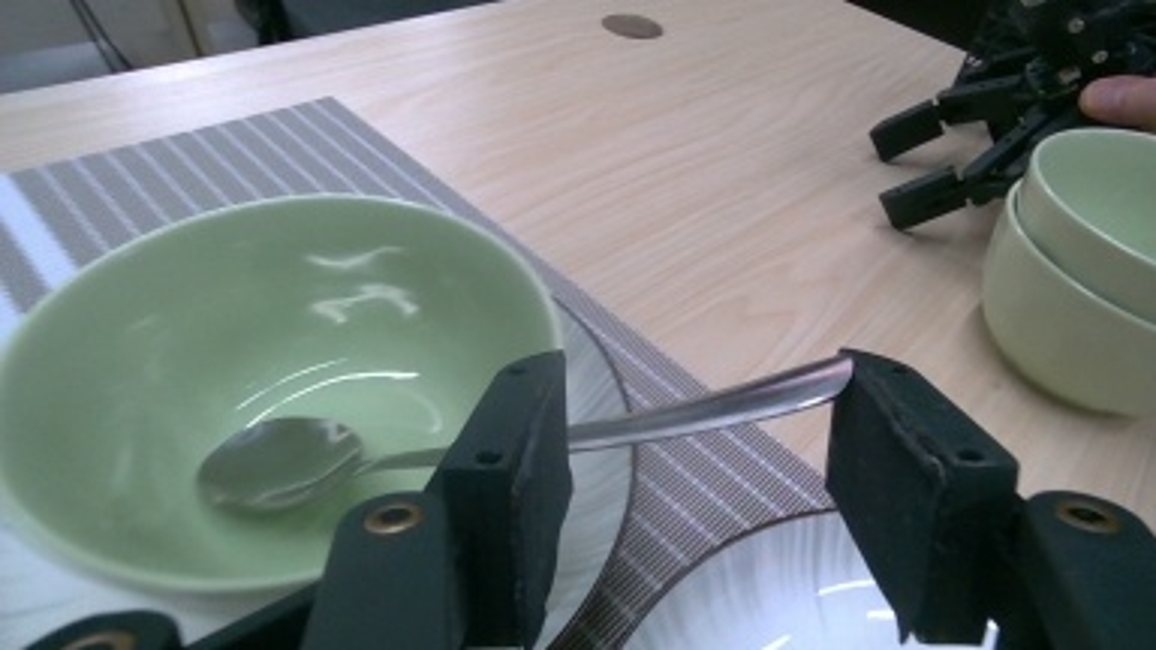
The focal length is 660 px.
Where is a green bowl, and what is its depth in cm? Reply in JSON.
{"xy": [257, 374], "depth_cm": 19.9}
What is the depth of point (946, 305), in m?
0.32
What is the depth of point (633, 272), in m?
0.31
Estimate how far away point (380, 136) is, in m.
0.35
